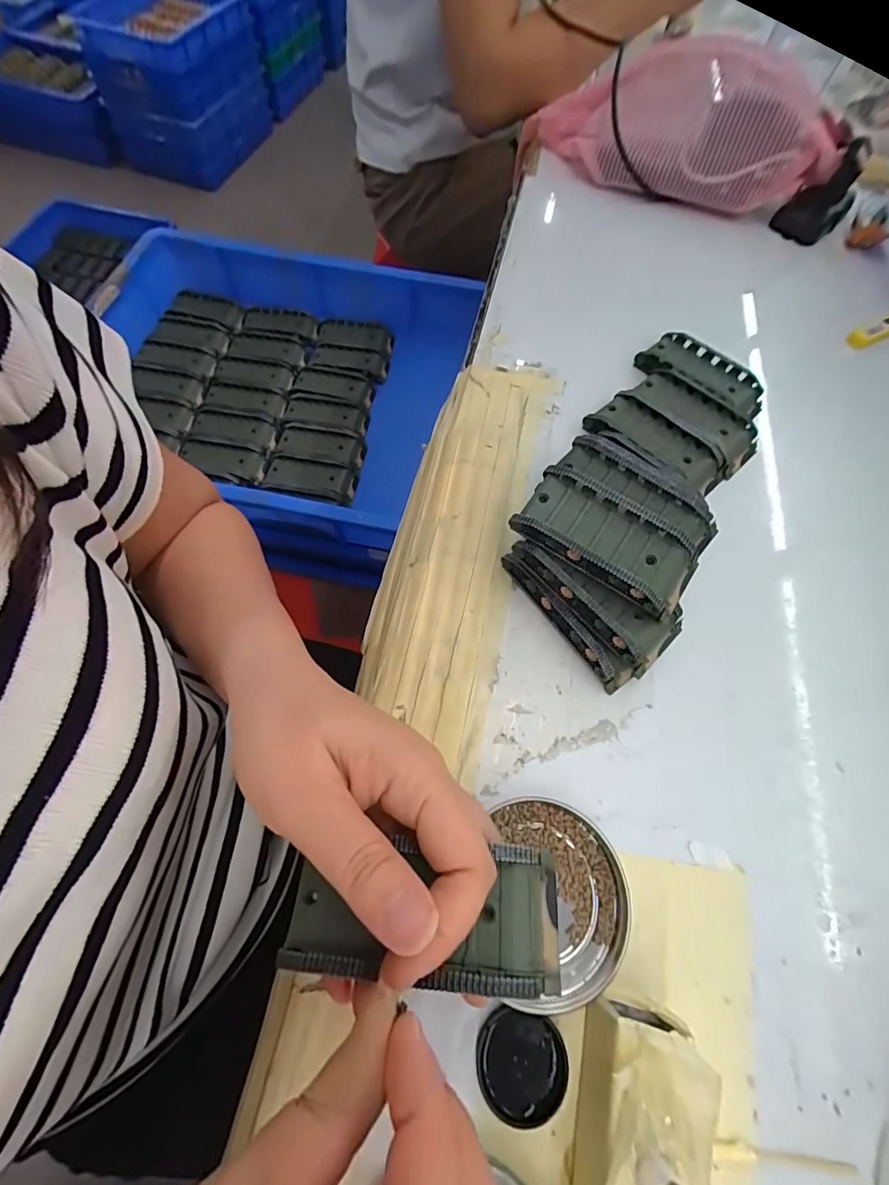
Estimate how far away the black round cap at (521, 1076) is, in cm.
18.5
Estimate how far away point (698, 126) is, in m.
0.431
